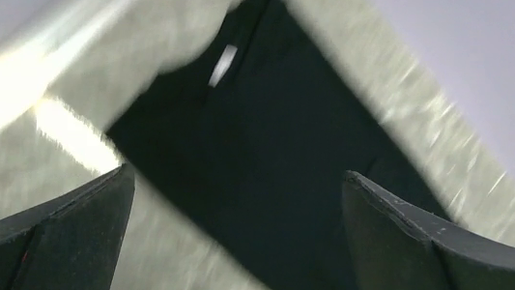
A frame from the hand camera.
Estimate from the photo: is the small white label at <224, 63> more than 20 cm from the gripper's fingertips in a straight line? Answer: Yes
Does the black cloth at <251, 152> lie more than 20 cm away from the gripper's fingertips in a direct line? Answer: Yes
